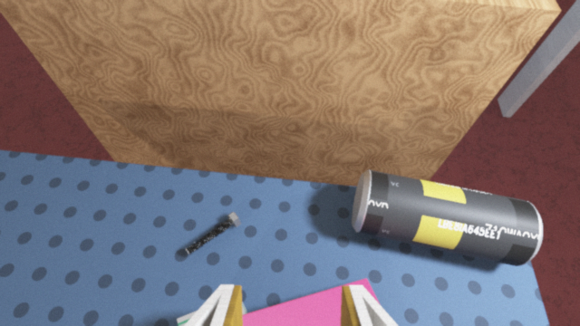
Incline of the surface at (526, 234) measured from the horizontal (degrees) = 28
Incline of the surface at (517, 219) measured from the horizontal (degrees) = 7
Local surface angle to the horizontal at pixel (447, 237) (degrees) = 62
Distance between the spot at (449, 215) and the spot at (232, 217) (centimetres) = 17
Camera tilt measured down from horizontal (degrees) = 57
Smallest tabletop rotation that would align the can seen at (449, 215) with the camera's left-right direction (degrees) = 12
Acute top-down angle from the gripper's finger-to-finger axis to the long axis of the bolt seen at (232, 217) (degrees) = 40
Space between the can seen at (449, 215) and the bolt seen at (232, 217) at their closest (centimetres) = 9
